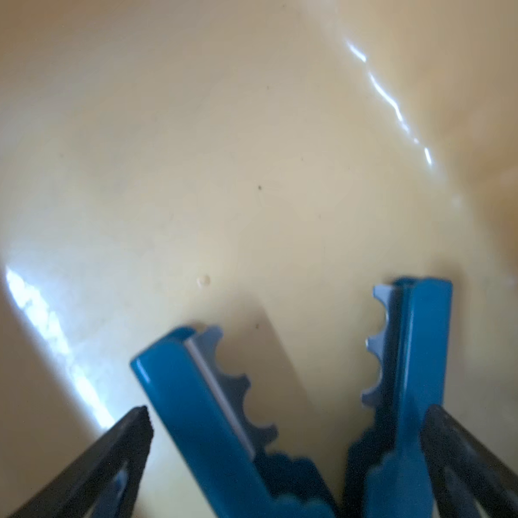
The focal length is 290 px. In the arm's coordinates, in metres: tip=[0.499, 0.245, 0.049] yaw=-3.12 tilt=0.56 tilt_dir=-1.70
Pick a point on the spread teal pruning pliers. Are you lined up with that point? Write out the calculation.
Spread teal pruning pliers: pixel (201, 404)
Spot straight below the gripper: (283, 393)
Offset right in the picture ≈ -0.027 m
Offset up in the picture ≈ 0.010 m, ignoring height (the point only appears below the landing spot because of the viewpoint)
Picture right, in the arm's axes = (cos(yaw), sin(yaw)) = (cos(-3.12), sin(-3.12)) = (-1.000, -0.022)
Picture up, in the arm's axes = (-sin(yaw), cos(yaw)) = (0.022, -1.000)
Move = offset right × picture right + offset up × picture up = -0.027 × (-1.000, -0.022) + 0.010 × (0.022, -1.000) = (0.027, -0.009) m
Target = tip + move = (0.499, 0.245) + (0.027, -0.009) = (0.526, 0.236) m
Length of the move = √(0.027² + (-0.009)²) = 0.028 m
Lined up (within 0.02 m)? 0.028 ≥ 0.02, so no
